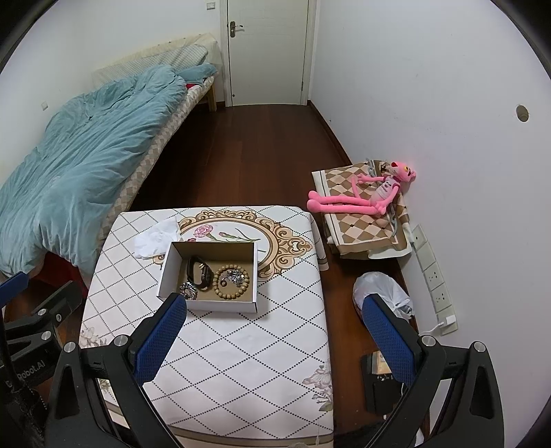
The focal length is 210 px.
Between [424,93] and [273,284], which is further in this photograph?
[424,93]

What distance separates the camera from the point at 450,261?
0.526m

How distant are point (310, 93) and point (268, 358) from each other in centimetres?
250.3

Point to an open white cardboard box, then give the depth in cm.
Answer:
(164, 272), 35.7 cm

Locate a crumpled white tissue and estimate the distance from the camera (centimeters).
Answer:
(157,237), 47.3 centimeters

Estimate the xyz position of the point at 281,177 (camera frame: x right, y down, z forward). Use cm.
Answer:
(5.2, -36.0, 130.5)

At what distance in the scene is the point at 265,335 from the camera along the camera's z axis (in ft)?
1.189

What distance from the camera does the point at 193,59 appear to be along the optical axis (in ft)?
4.580

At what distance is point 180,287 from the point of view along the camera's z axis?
1.324 ft

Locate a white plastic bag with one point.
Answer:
[382, 293]

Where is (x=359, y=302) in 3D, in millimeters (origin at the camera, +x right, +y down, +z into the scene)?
(327, 258, 736)

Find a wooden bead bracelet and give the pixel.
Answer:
(231,281)

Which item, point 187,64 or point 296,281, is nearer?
point 296,281

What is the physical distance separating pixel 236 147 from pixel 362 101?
0.964m

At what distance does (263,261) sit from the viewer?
45.5cm

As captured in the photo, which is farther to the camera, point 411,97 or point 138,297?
point 411,97

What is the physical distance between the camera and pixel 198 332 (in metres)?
0.359

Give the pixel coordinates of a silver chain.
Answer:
(188, 290)

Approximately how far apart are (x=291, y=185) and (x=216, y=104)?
5.246ft

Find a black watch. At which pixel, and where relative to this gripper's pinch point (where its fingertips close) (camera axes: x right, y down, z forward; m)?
(199, 271), offset (-0.160, 0.042, 0.305)

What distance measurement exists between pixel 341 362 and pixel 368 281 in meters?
0.346

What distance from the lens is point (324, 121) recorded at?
1.717 m

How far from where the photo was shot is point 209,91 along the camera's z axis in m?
1.769
